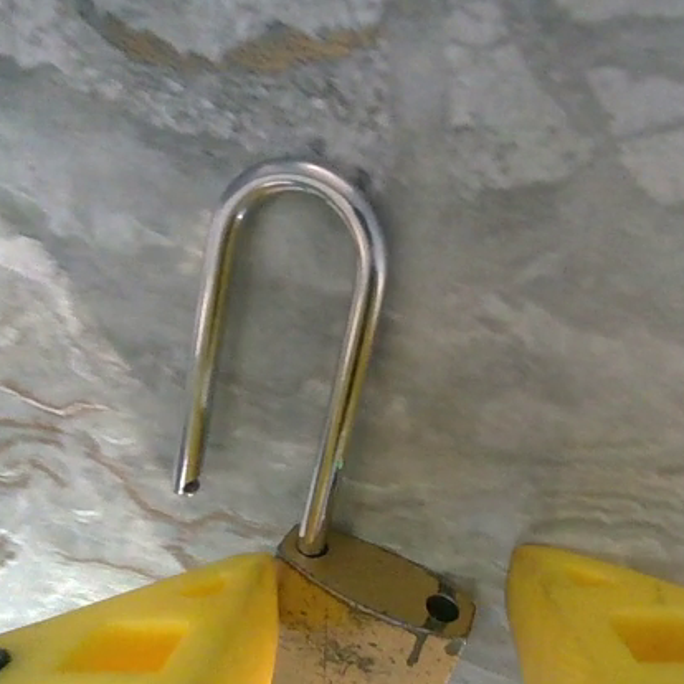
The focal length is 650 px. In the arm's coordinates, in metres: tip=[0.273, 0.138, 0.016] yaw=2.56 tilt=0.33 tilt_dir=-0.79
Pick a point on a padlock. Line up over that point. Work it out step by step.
Padlock: at (359, 627)
Where the gripper would land: (401, 582)
Error right in the image ≈ -0.004 m
Error up in the image ≈ -0.004 m
Image right, in the arm's axes = (cos(yaw), sin(yaw)) = (cos(2.56), sin(2.56)) = (-0.836, 0.549)
Image up, in the arm's axes = (-sin(yaw), cos(yaw)) = (-0.549, -0.836)
Move = error right × image right + error up × image up = -0.004 × (-0.836, 0.549) + (-0.004) × (-0.549, -0.836) = (0.006, 0.001) m
New position = tip + move = (0.273, 0.138) + (0.006, 0.001) = (0.279, 0.139) m
Distance to move = √(0.006² + 0.001²) = 0.006 m
Lined up to begin with (within 0.02 m)? 0.006 < 0.02, so yes
